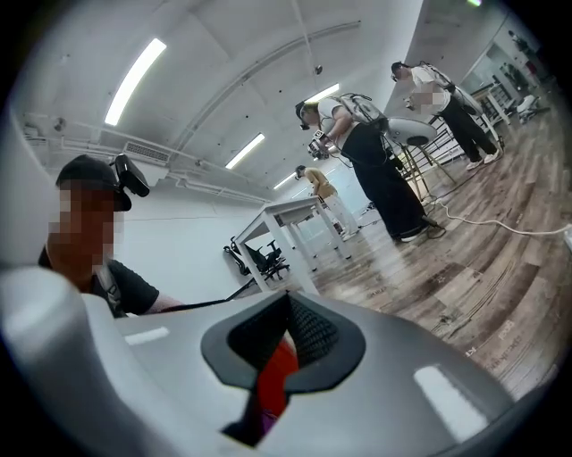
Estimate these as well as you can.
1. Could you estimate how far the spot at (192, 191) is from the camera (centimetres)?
about 323.0 cm
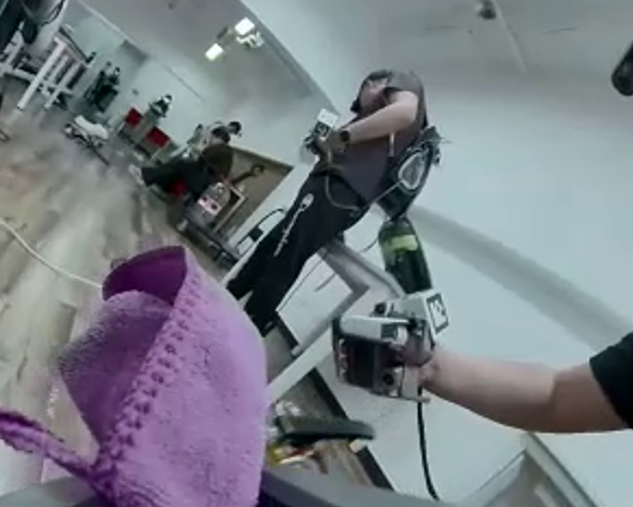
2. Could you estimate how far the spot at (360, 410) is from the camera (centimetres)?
about 200.8 cm
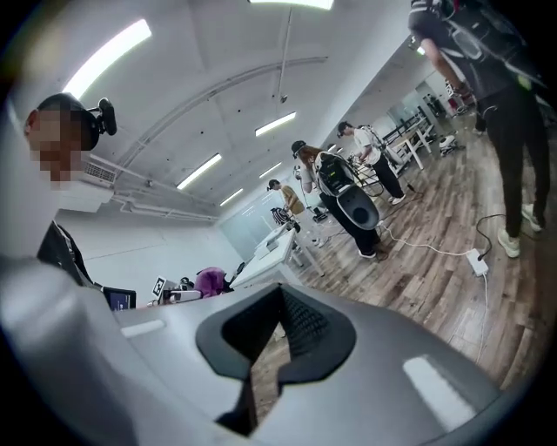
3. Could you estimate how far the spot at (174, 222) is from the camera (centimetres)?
about 346.1 cm
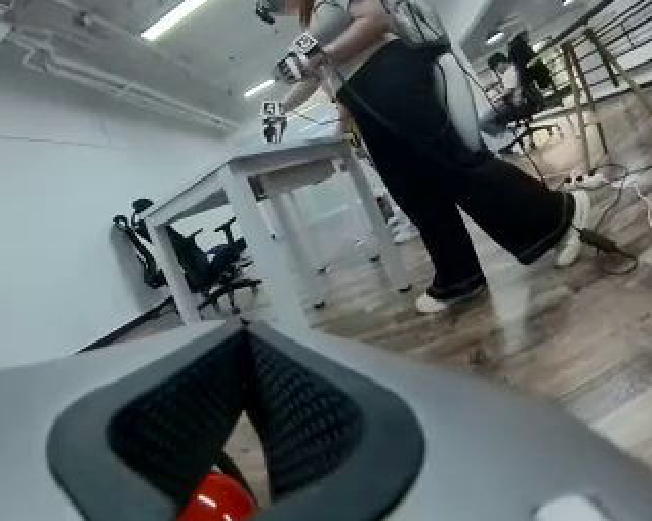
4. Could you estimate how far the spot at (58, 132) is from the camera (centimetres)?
about 223.5 cm
